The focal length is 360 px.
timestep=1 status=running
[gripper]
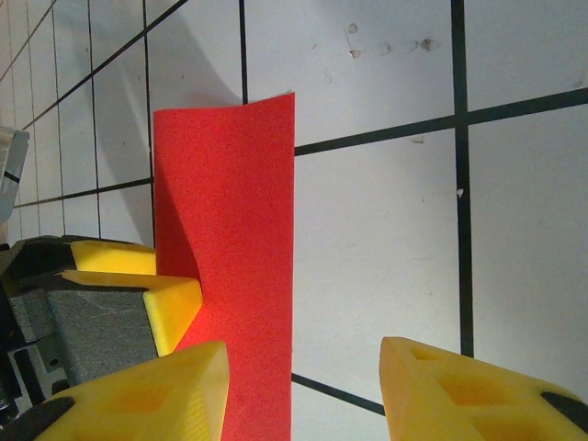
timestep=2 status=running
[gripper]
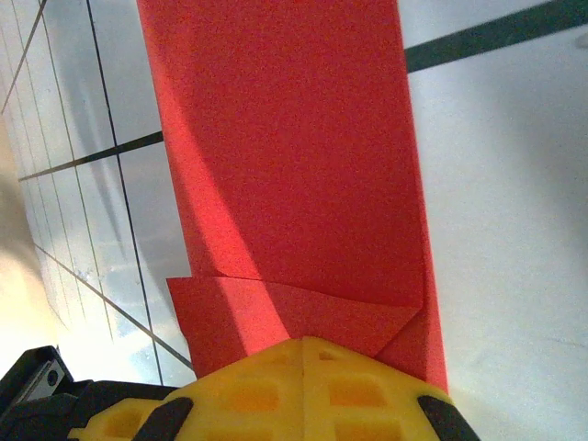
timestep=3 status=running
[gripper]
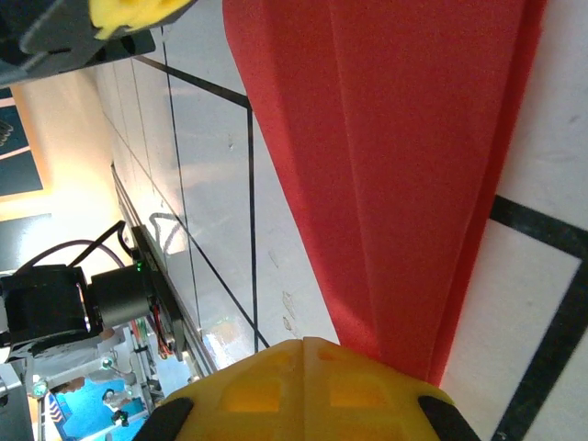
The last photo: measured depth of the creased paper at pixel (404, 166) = 63 mm
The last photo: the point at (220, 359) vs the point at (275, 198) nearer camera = the point at (275, 198)
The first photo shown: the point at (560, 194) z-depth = 94 mm
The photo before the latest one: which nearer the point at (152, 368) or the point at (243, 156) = the point at (243, 156)
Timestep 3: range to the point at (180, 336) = 362 mm
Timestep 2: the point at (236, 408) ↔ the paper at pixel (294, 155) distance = 53 mm
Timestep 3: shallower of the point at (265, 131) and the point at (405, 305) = the point at (405, 305)
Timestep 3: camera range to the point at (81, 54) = 67 mm
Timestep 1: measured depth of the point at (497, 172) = 104 mm
